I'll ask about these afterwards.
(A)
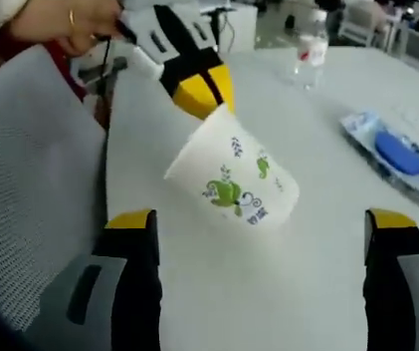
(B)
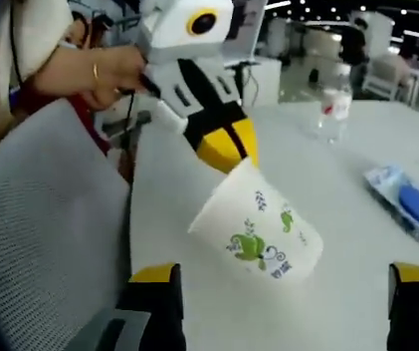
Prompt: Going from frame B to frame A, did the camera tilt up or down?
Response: down

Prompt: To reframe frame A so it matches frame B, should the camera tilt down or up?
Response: up

